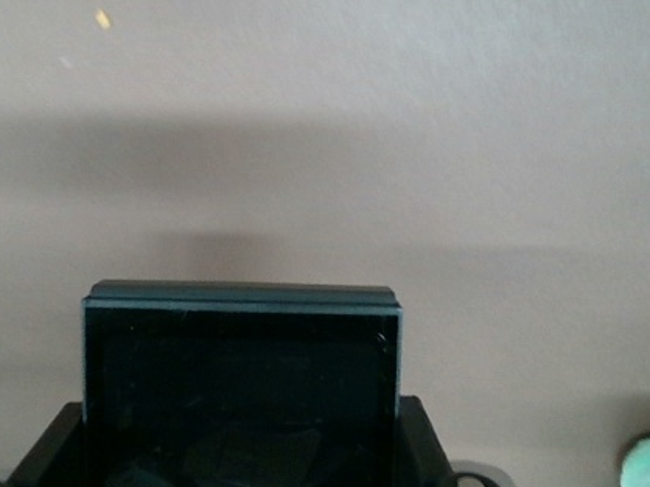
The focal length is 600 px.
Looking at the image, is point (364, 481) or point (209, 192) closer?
point (364, 481)

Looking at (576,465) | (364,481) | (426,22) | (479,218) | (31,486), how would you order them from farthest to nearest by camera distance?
(576,465) → (479,218) → (426,22) → (364,481) → (31,486)

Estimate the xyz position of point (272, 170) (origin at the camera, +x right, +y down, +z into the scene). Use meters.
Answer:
(-0.021, -0.030, 0.242)

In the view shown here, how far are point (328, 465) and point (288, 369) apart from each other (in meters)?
0.023

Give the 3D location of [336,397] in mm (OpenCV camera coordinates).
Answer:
(2, 34, 135)

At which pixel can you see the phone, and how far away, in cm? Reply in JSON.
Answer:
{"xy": [240, 423], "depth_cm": 13.5}

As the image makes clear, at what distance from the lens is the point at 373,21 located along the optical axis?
0.227 meters

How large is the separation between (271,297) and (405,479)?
0.165ft

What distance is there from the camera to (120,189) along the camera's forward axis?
244mm

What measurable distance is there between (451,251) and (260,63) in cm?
10.8

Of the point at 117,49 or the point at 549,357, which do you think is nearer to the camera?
the point at 117,49

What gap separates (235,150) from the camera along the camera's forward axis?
0.240m

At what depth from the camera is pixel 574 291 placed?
256mm

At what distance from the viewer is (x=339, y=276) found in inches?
10.02

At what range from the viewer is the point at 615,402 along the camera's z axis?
269 millimetres

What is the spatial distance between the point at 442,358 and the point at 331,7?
15.2 centimetres

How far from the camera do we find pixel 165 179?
243mm

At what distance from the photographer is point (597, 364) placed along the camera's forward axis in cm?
26.5
